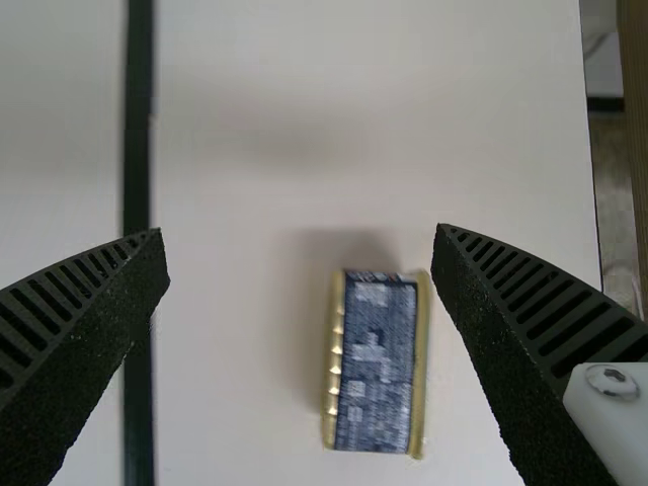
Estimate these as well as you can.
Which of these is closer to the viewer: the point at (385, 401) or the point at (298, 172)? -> The point at (385, 401).
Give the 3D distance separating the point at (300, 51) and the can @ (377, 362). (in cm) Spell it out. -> Twenty centimetres.
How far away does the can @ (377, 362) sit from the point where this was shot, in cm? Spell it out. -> Twenty centimetres.
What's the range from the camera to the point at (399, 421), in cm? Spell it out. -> Twenty centimetres.
